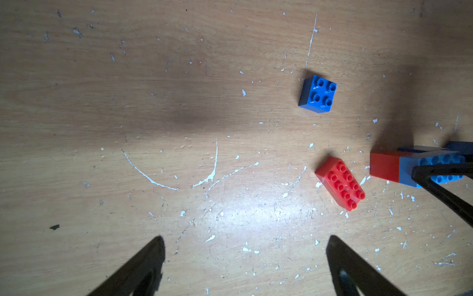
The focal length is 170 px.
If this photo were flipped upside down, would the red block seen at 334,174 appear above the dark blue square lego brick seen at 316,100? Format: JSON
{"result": "yes"}
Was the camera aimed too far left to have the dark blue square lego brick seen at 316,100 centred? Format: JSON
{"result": "yes"}
